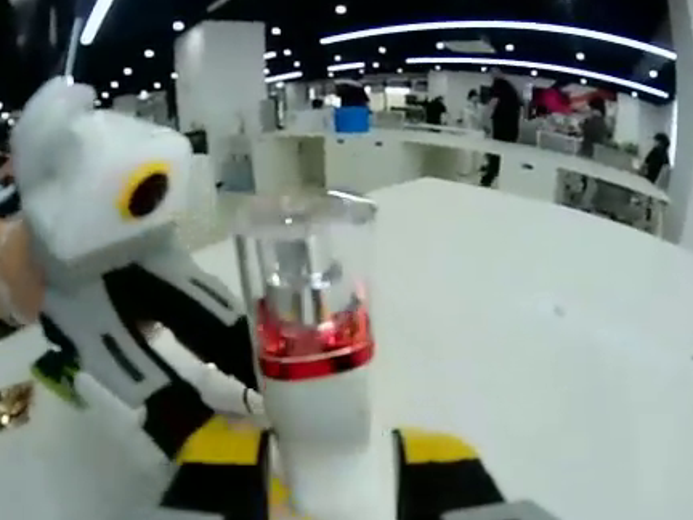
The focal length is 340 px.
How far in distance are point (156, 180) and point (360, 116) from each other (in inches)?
117.09

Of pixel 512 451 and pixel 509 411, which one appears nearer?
pixel 512 451

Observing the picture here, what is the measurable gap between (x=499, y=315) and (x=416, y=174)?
8.423ft

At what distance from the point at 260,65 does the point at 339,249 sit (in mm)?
5099

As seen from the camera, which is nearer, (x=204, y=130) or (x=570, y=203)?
(x=570, y=203)

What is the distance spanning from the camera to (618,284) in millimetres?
378

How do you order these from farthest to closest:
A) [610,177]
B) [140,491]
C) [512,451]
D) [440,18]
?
1. [440,18]
2. [610,177]
3. [512,451]
4. [140,491]

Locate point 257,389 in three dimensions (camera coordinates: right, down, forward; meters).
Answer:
(-0.045, 0.065, 0.156)

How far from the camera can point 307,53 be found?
480.6cm

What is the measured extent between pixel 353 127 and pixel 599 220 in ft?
8.185

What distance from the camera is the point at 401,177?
101.33 inches

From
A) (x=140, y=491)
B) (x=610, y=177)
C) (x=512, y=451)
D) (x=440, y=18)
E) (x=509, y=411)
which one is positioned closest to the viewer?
(x=140, y=491)

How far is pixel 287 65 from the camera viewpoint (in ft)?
15.764

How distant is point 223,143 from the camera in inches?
161.84

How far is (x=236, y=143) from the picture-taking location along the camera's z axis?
12.927ft

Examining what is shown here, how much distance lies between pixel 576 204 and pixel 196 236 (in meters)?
3.096

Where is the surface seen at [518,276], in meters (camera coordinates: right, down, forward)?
(0.230, 0.019, 0.406)

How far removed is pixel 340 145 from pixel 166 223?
111.68 inches

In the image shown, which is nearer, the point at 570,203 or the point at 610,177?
the point at 610,177

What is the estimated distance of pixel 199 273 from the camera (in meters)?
0.172

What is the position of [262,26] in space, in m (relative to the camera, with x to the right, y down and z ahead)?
(-1.188, -3.489, 3.994)

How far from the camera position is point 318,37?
4.687 m

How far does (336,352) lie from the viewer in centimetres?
10.0
